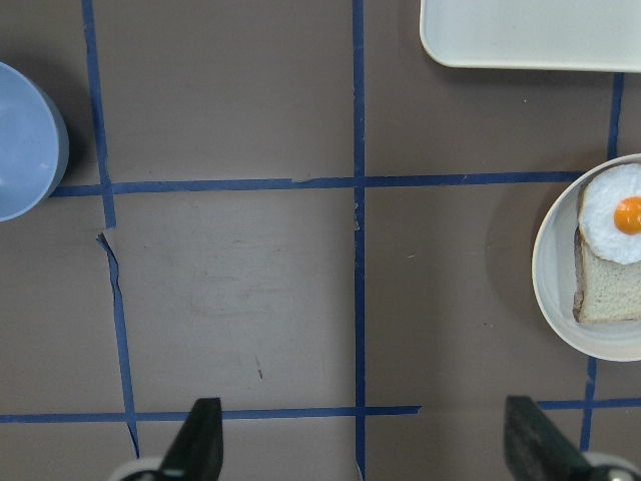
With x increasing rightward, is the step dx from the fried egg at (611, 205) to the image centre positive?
no
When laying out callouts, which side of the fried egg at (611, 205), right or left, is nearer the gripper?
left
